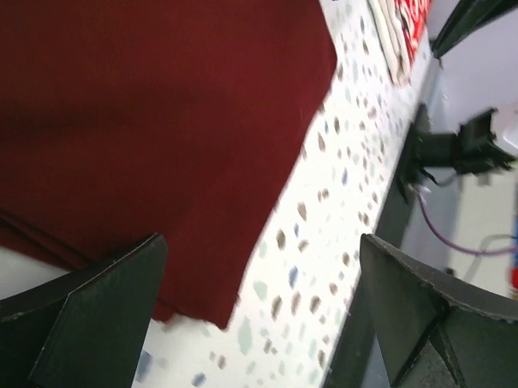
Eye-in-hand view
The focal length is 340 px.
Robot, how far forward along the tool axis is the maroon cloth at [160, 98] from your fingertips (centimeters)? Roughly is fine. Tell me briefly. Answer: Estimated 7 centimeters.
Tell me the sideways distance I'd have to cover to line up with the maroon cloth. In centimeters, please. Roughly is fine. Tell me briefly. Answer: That's 5 centimeters to the left.
